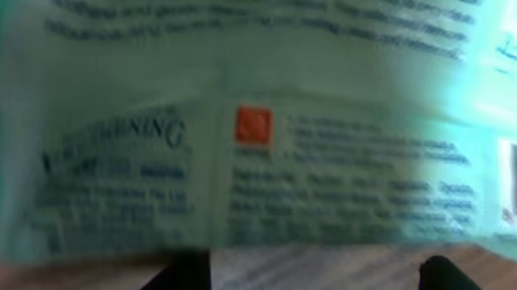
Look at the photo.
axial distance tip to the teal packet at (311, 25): 0.019 m
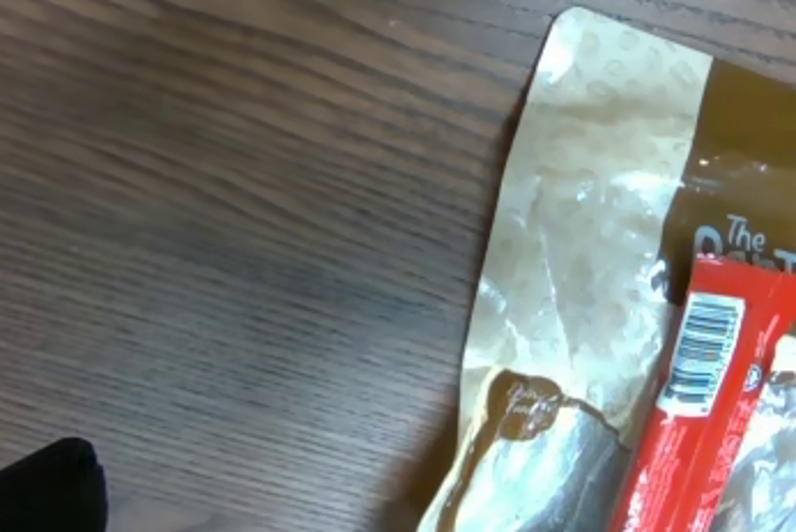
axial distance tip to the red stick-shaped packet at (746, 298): 0.091 m
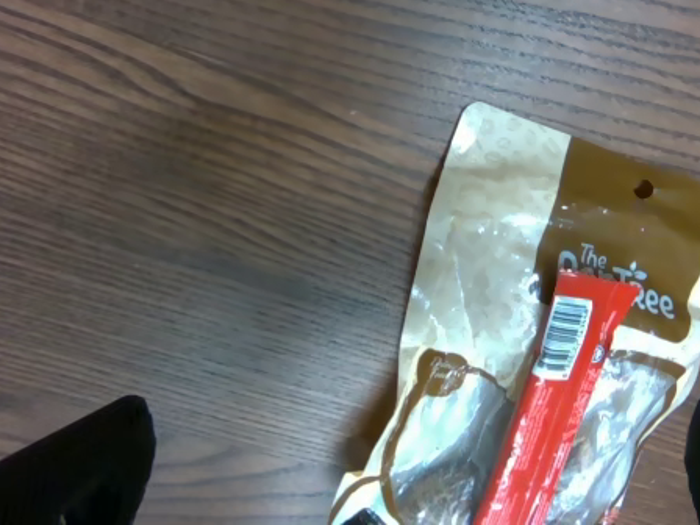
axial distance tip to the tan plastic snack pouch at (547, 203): 0.115 m
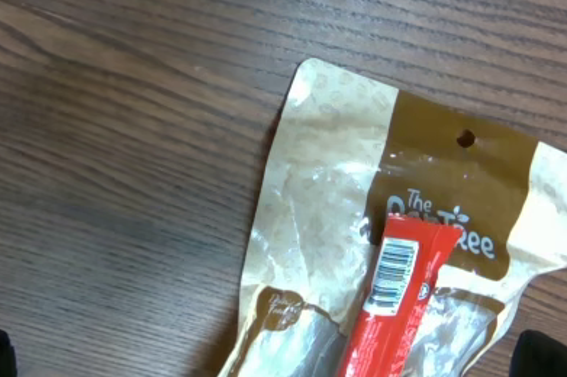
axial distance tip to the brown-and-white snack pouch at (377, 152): 0.115 m
